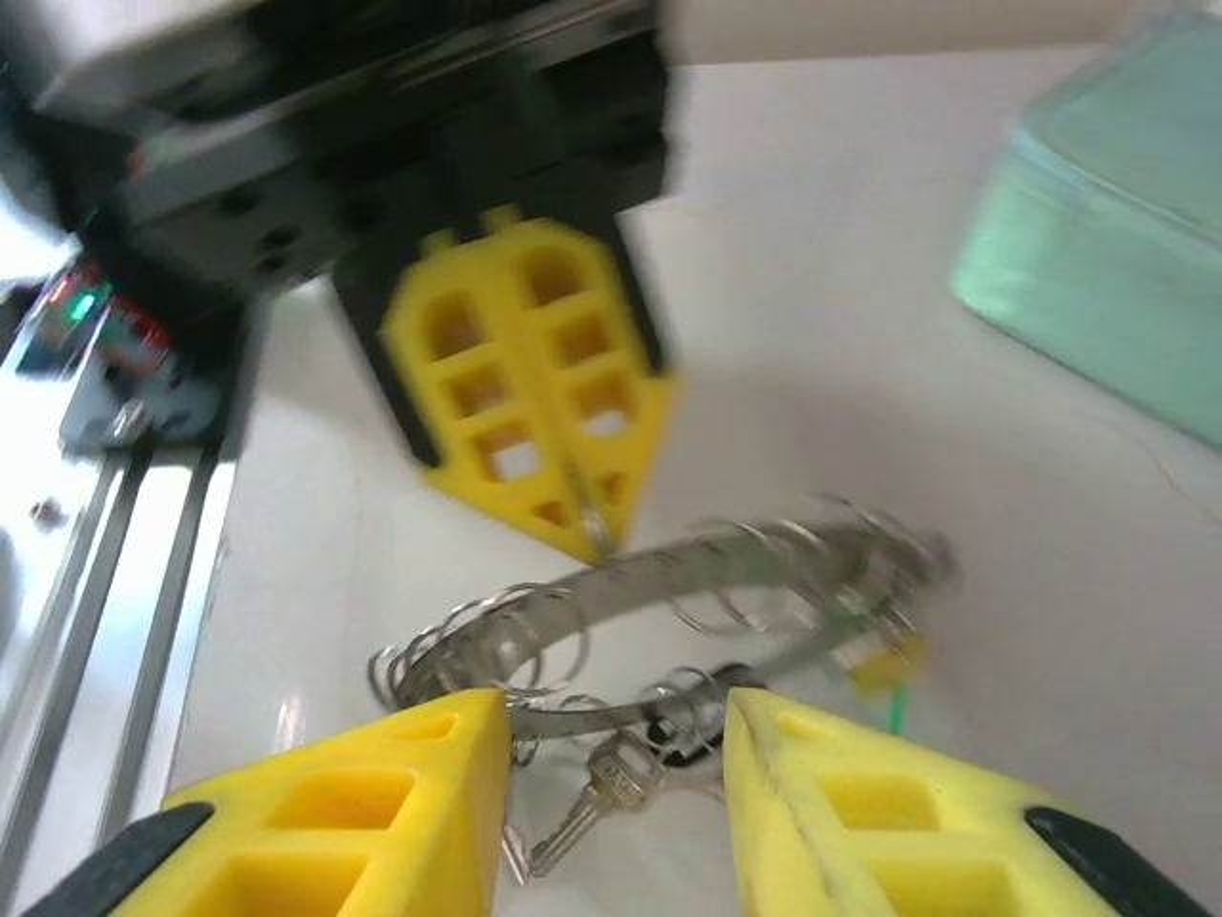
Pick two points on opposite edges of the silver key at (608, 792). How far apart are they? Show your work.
Real span ≈ 5.1 cm
Edges: (545, 876), (645, 743)
Apparent span = √((645 − 545)² + (876 − 743)²) = 166 px
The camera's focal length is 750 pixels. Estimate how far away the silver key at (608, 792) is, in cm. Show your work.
Distance from the camera = focal length × real span ÷ apparent span = 750 × 5.1 ÷ 166 = 23.0 cm
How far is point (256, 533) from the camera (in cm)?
30.7
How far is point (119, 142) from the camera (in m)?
0.287
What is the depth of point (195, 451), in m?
0.335
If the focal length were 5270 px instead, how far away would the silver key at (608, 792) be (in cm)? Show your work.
Distance from the camera = focal length × real span ÷ apparent span = 5270 × 5.1 ÷ 166 = 161.9 cm
